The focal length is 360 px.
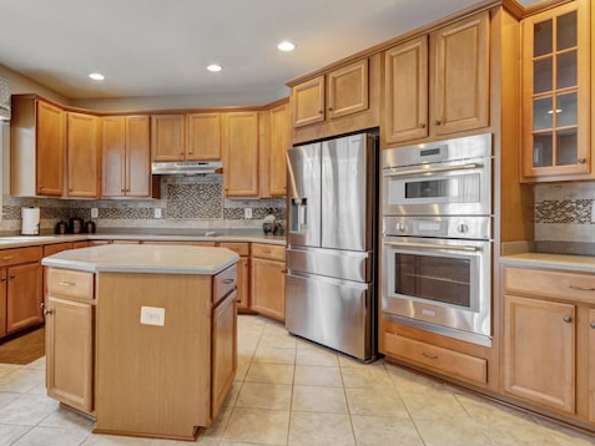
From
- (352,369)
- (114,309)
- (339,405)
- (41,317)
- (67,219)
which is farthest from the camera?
(67,219)

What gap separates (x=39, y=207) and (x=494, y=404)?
4.74m

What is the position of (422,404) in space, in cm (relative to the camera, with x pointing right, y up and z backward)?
(72, -106, -220)

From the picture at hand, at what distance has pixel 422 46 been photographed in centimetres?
245

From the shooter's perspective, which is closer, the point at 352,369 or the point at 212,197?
the point at 352,369

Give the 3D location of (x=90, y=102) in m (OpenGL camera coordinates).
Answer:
(-2.74, 1.59, -4.51)

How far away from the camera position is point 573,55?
2.16 m

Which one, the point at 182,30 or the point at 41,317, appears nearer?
the point at 182,30

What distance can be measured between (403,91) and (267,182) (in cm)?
190

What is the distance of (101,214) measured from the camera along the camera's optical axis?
15.0 feet

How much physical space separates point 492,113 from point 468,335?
1.35 meters

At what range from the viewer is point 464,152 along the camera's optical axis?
2283 millimetres

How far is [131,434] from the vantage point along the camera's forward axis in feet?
5.80

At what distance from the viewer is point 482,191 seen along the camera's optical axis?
87.1 inches

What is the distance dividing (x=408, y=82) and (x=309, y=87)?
959mm

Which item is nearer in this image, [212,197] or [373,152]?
[373,152]

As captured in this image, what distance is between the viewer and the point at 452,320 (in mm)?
2362

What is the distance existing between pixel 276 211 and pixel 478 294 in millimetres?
2599

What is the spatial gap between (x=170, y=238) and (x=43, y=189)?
143cm

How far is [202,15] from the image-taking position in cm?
264

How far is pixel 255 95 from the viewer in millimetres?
4414

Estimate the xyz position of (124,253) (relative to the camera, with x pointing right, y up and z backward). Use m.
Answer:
(-1.03, -0.18, -2.06)

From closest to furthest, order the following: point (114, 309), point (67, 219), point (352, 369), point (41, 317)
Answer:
point (114, 309), point (352, 369), point (41, 317), point (67, 219)
